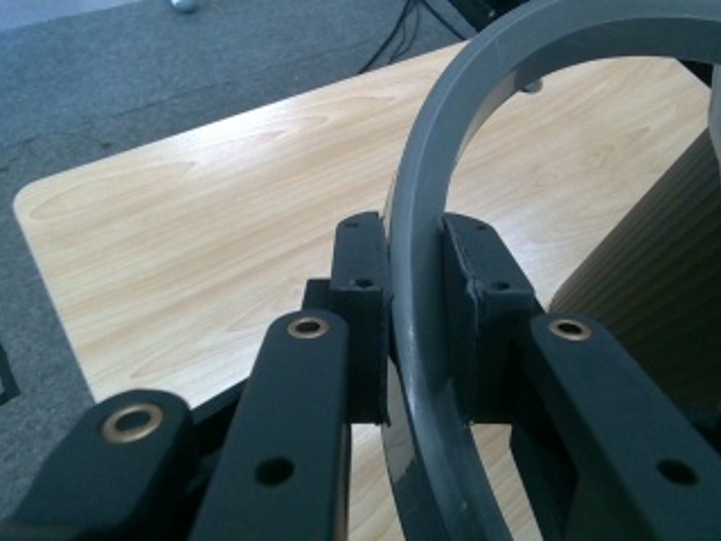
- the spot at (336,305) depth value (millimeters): 84
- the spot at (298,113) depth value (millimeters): 512
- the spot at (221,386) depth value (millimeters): 371
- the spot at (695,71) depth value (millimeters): 653
